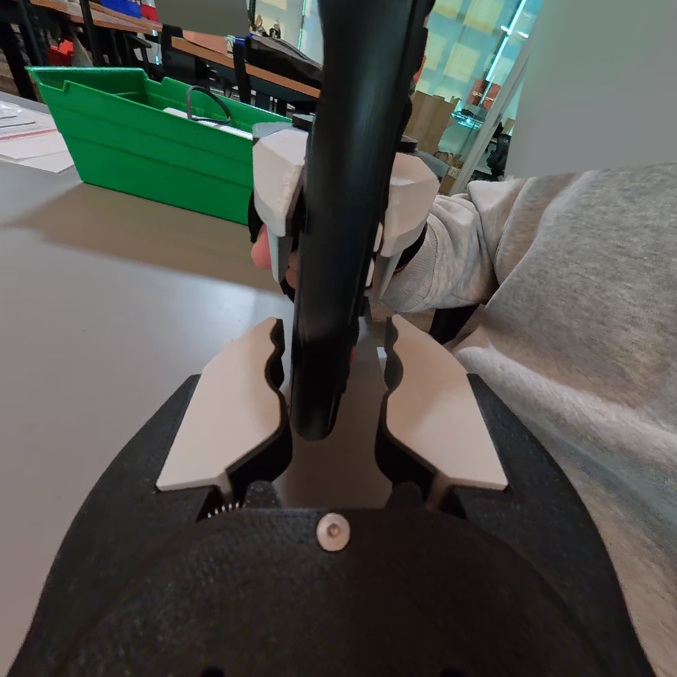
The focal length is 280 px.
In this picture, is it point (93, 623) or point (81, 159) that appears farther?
point (81, 159)

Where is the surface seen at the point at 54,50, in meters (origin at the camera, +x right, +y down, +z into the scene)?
(-2.640, -2.676, 2.644)

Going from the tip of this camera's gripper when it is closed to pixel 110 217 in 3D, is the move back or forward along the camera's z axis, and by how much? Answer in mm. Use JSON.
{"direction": "forward", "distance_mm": 169}

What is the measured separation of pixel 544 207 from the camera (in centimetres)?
23.8

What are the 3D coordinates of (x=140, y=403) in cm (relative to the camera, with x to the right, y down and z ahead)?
(-12.5, 4.1, 17.9)

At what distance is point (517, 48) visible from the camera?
14.448ft

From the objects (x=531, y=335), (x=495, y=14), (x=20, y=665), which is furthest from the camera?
(x=495, y=14)

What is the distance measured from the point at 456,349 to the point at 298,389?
0.21 metres

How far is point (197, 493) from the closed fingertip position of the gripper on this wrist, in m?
0.10

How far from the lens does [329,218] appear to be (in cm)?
7.4

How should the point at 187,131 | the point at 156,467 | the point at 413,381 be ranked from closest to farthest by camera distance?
the point at 156,467 < the point at 413,381 < the point at 187,131

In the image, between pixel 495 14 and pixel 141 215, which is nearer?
pixel 141 215

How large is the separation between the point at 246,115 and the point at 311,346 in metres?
0.53

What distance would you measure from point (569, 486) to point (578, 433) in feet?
0.39

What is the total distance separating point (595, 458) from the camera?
0.481 ft

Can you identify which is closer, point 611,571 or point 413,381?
point 611,571

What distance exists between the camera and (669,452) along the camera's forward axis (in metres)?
0.12

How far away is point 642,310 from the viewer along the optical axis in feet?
0.51

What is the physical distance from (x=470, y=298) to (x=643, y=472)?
235 millimetres

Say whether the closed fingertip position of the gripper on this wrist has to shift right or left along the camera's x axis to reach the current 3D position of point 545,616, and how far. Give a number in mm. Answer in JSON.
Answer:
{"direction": "right", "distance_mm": 31}

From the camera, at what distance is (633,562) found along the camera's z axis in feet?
0.46

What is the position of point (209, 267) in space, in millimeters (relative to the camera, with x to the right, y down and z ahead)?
(-135, -74, 297)

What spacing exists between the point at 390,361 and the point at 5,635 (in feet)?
0.58

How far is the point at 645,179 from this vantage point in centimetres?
16.2

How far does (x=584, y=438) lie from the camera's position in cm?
14.7

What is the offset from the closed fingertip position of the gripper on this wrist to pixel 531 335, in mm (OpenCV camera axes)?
(152, 7, 77)

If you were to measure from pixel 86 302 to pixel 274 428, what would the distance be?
0.24 m
